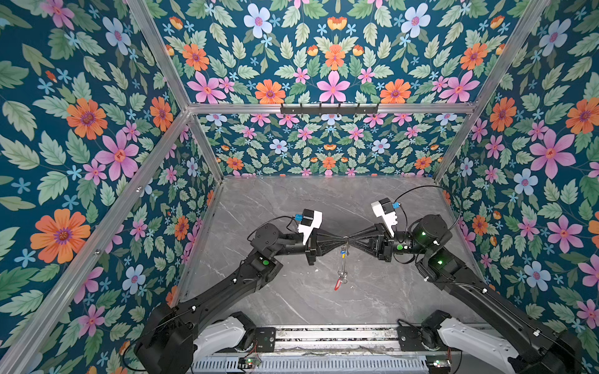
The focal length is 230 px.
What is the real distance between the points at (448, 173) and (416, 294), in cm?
66.7
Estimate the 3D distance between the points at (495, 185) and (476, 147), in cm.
19.6
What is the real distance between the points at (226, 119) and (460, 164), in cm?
110.2
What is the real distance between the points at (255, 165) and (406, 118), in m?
0.773
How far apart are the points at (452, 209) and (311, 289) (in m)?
0.813
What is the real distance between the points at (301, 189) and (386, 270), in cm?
56.3
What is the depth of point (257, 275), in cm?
55.2
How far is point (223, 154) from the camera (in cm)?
116.0
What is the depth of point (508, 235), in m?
0.827
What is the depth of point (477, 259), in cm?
97.9
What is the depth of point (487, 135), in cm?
92.0
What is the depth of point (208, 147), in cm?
110.8
